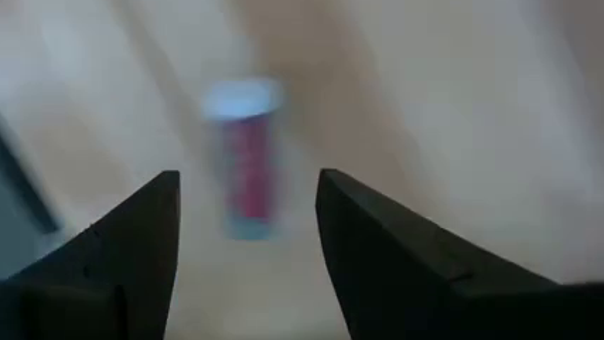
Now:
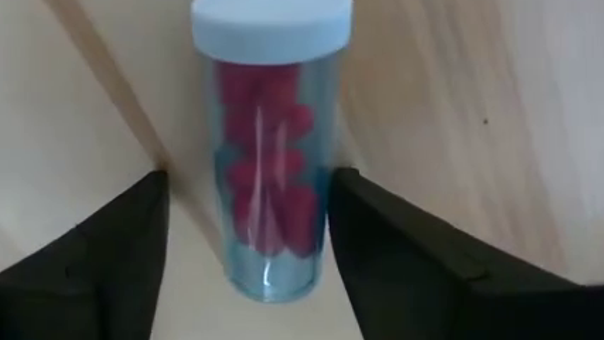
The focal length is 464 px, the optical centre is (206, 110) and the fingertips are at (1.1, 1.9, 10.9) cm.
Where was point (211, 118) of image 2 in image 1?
[217, 140]
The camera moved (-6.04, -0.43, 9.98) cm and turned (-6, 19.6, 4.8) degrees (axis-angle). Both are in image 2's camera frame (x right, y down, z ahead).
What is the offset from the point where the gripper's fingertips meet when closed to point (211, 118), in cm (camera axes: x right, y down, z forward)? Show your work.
In image 1: (217, 140)
Lens distortion: small
With the camera's turn undone = (217, 140) rotated by (6, -19.6, -4.8) degrees = (54, 97)
Disparity in x = 54 − 211 = -157 px
Pixels from centre = 54 − 206 = -152 px
Depth = (focal length × move right − pixels from centre × move ahead) / disparity = (464 × (-6.04) − (-152) × 9.98) / (-157) = (-2802.56 − (-1516.96)) / (-157) = -1285.6 / (-157) = 8.2 cm
Right of the camera = (x − centre x) × depth / focal length = (211 − 206) × 8.2 / 464 = 0.1 cm
Down from the camera = (y − centre y) × depth / focal length = (118 − 110) × 8.2 / 464 = 0.1 cm
From the fingertips = (right, down, depth) − fingertips = (0.1, 0.1, 8.2) − (1.1, 1.9, 10.9) = (-1.0, -1.8, -2.7) cm
Would the fingertips close on that exact spot? no
